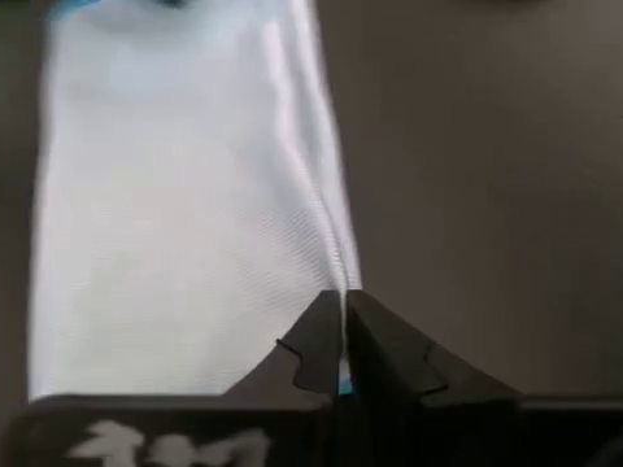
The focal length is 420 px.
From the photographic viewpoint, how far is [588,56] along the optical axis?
0.174 metres

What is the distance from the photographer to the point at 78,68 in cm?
18.7

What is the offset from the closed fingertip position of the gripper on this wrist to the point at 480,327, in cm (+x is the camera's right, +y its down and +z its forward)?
(4.4, 1.0, 2.1)

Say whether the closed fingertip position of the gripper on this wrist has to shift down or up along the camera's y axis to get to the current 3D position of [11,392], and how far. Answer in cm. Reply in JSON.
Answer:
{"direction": "down", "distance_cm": 3.1}

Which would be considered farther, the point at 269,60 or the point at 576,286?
the point at 269,60

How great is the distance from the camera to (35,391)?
12.9 centimetres

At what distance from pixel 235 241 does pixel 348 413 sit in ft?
0.217

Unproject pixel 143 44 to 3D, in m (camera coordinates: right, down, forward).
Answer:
(-0.076, -0.086, 0.189)

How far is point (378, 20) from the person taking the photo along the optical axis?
19.2 cm

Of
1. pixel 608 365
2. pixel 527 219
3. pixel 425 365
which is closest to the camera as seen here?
pixel 425 365

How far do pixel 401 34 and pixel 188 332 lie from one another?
0.503 ft

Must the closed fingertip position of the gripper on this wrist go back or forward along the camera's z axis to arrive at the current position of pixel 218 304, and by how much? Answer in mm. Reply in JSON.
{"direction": "forward", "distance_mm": 28}

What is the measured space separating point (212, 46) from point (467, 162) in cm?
11.9

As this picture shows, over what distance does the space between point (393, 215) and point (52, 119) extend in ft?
0.486

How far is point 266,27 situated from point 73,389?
0.526ft

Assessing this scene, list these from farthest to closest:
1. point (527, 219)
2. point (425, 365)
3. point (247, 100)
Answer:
point (247, 100), point (527, 219), point (425, 365)

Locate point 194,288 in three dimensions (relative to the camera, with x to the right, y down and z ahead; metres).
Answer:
(-0.039, 0.019, 0.140)

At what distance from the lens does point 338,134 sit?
0.165 meters

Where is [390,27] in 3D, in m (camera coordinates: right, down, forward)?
(0.035, -0.092, 0.190)

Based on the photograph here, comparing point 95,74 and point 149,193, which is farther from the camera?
point 95,74

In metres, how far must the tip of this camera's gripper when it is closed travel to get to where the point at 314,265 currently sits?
0.032

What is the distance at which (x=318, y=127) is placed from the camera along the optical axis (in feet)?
0.534

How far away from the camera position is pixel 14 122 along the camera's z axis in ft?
0.590

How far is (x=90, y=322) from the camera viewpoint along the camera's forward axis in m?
0.138

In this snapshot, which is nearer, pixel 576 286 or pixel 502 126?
pixel 576 286

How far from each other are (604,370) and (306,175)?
0.110 m

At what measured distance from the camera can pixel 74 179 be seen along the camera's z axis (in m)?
0.162
